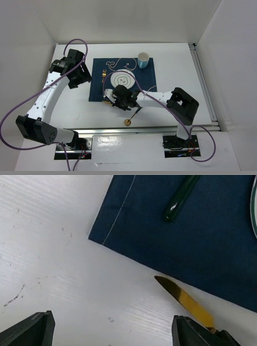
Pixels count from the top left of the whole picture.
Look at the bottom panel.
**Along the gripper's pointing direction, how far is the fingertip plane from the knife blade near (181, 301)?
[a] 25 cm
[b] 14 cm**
b

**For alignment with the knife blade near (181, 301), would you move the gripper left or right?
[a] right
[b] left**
a

